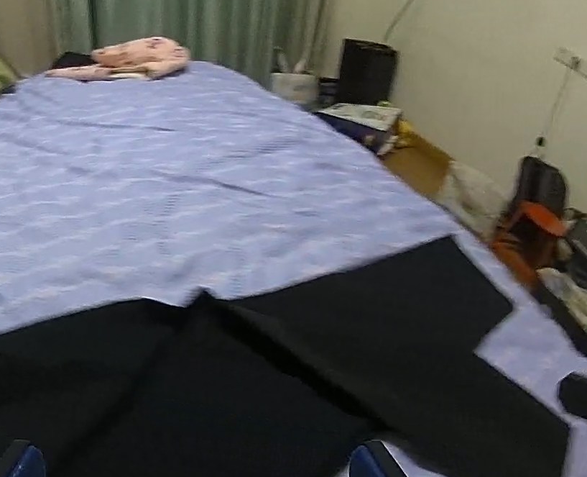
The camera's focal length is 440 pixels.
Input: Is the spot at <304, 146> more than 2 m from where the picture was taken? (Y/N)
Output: N
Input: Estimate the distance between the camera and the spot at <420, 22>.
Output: roughly 2.34 m
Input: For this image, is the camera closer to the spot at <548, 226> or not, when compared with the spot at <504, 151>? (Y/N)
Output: Y
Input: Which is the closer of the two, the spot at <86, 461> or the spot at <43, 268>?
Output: the spot at <86, 461>
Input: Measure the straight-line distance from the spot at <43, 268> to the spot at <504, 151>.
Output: roughly 2.25 m
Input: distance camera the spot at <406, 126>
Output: roughly 2.50 m
